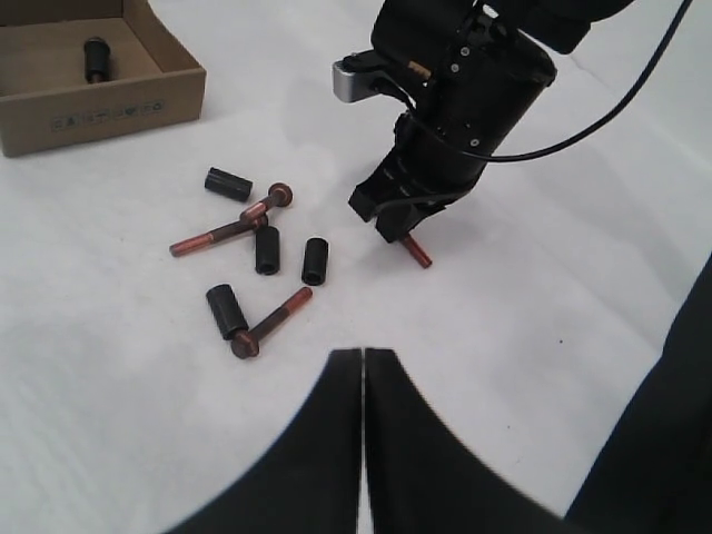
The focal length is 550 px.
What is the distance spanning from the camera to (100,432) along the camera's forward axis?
0.320 m

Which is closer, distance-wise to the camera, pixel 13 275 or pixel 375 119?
pixel 13 275

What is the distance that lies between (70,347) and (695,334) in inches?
21.09

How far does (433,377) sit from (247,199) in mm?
206

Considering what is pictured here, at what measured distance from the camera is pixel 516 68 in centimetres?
31.9

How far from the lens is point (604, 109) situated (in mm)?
747

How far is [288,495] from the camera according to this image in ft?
0.217

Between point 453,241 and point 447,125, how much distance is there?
173 millimetres

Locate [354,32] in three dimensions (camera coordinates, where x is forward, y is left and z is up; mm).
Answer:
(663, 3, 253)

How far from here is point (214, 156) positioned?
47.4 cm

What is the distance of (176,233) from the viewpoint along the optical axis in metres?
0.416

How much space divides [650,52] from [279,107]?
523mm

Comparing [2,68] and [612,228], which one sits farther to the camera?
[612,228]

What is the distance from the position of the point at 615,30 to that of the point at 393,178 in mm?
553

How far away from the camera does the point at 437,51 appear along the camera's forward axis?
0.329 meters

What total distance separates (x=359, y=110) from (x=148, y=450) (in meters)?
0.385

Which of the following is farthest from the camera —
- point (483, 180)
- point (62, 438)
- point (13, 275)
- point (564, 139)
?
point (564, 139)

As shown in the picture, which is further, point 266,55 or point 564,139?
point 564,139

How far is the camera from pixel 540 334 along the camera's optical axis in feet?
1.546

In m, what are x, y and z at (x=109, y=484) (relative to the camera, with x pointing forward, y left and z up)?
(0.306, 0.136, -0.133)

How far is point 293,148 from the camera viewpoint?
511 millimetres

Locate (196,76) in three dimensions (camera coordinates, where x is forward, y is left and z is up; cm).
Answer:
(44.9, 13.0, 13.6)

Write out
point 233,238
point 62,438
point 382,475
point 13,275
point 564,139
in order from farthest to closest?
point 564,139 > point 233,238 > point 13,275 > point 62,438 > point 382,475
